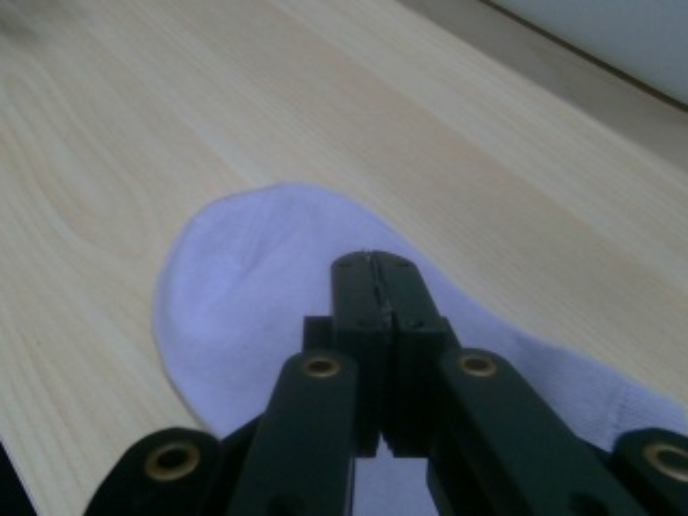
Depth-wise, which is further back, the sock at 237,291 or the surface at 355,192?
[1] the surface at 355,192 [2] the sock at 237,291
=> 1
Estimate how far from the lens the surface at 170,373 is.
[1] 25.8 centimeters [2] 4.0 centimeters [3] 13.8 centimeters [4] 7.4 centimeters
=> 3
If I'm looking through this camera, how far away is the surface at 207,226?
[1] 7.8 centimeters [2] 15.7 centimeters [3] 31.8 centimeters [4] 3.8 centimeters
=> 2
